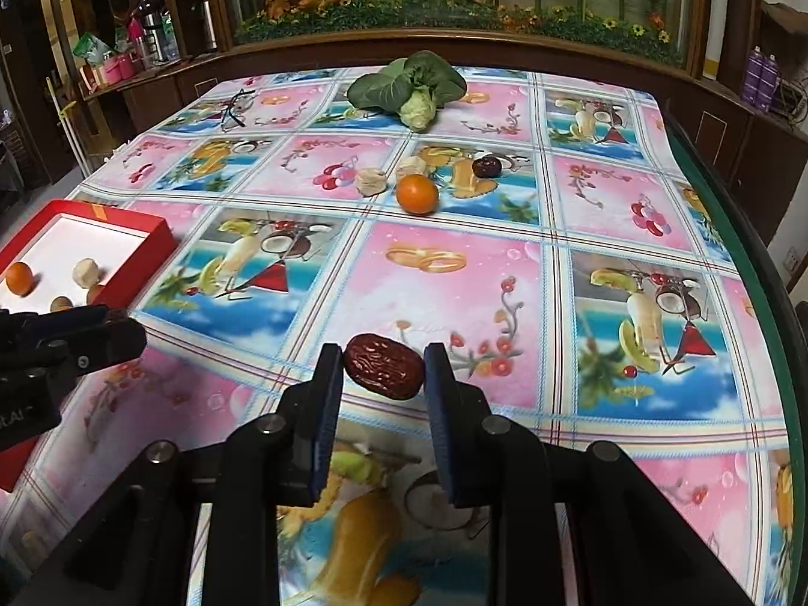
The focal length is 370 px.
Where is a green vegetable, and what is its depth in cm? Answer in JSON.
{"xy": [419, 84], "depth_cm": 36.6}
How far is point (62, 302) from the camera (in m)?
0.200
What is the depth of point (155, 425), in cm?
15.8
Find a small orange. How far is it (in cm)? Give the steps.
Pixel: (416, 192)
Opposite edges: (395, 194), (438, 194)
Size in the image = 438 - 395 = 43 px
Actual size ≈ 3.0 cm
Depth = focal length * actual size / size in the image = 370 * 3.0 / 43 = 25.8 cm
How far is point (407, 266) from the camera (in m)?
0.230
